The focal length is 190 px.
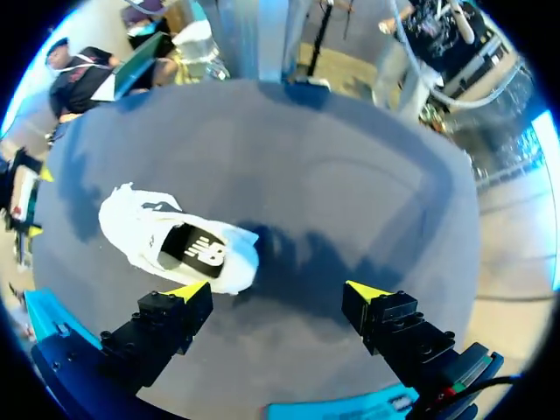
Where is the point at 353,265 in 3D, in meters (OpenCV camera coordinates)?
(0.119, 0.081, 0.268)

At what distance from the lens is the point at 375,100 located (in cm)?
110.9

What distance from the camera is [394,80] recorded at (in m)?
0.840

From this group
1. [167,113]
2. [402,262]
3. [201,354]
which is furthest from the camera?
[167,113]

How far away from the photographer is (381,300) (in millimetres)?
65

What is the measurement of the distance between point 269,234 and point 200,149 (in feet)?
0.615

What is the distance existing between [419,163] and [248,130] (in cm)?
37.3

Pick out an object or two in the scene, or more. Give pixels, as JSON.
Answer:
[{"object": "shoe", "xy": [175, 241]}]

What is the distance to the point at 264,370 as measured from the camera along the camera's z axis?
22.4 centimetres

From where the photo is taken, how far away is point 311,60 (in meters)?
0.868

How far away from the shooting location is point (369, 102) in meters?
0.334

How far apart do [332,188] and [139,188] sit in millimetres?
341

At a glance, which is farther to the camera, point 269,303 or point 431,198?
point 431,198

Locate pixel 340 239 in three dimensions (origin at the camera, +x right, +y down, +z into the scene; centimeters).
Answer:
(9.7, 3.9, 27.5)

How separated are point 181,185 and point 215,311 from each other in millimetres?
208

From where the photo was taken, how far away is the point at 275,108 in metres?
0.309

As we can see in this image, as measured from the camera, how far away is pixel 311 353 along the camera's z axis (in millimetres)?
235

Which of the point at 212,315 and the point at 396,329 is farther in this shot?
the point at 212,315
